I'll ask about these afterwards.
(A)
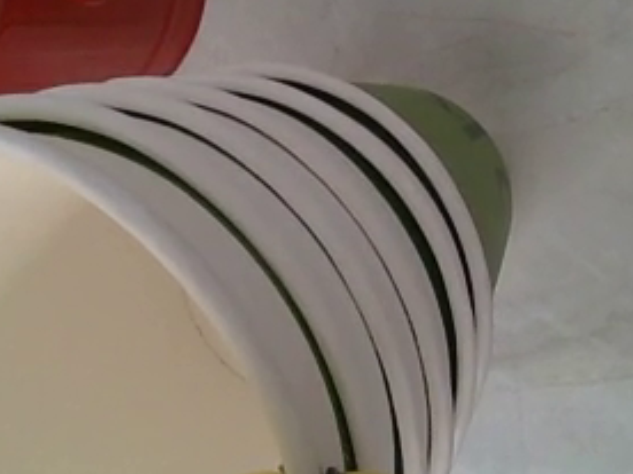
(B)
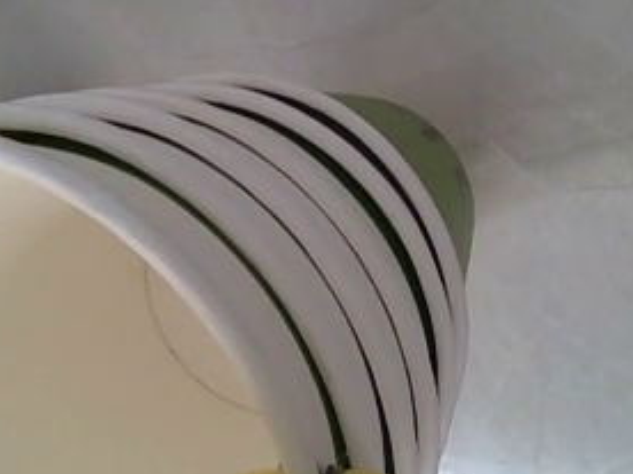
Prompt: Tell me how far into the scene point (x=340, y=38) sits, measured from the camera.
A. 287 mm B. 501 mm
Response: A. 287 mm

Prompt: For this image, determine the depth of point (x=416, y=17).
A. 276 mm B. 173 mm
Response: A. 276 mm

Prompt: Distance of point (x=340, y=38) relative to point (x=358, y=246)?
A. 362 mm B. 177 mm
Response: B. 177 mm

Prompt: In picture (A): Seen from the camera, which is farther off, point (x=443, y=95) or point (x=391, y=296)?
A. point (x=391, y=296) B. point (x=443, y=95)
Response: B. point (x=443, y=95)

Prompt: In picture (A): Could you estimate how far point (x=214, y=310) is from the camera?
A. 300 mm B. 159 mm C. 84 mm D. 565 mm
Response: C. 84 mm

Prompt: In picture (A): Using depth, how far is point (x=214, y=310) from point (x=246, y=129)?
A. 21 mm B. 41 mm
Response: B. 41 mm

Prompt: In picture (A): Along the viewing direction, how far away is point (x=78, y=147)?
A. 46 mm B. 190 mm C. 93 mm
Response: C. 93 mm

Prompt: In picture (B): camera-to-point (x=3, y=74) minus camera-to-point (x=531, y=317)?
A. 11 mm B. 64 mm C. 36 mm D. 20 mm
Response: B. 64 mm

